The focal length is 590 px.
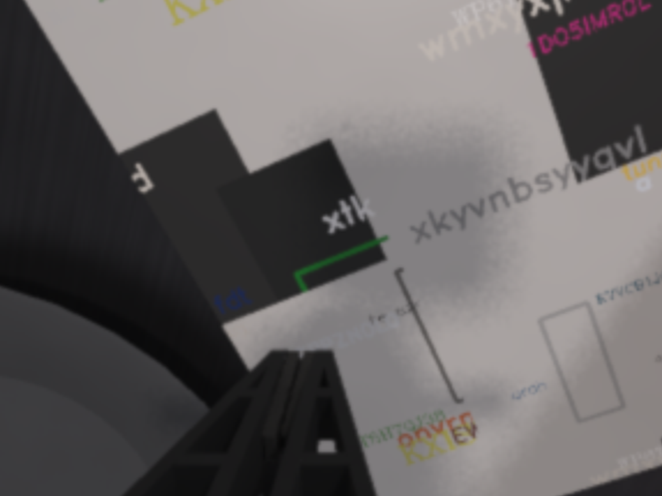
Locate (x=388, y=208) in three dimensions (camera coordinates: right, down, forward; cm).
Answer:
(1.8, -1.2, 17.7)

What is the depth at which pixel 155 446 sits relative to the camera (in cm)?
20.8

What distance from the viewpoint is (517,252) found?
0.586 ft

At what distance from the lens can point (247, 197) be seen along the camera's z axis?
0.591 feet

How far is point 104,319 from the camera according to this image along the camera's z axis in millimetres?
201

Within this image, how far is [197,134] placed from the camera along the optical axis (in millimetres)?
175

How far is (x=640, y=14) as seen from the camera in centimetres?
15.1

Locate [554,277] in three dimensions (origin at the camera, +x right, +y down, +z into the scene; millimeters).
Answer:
(71, 10, 181)

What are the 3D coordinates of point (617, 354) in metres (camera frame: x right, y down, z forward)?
(0.095, 0.035, 0.189)

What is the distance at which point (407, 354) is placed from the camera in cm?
19.6

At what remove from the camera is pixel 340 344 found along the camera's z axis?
197 millimetres

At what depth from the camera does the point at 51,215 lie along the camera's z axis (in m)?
0.189
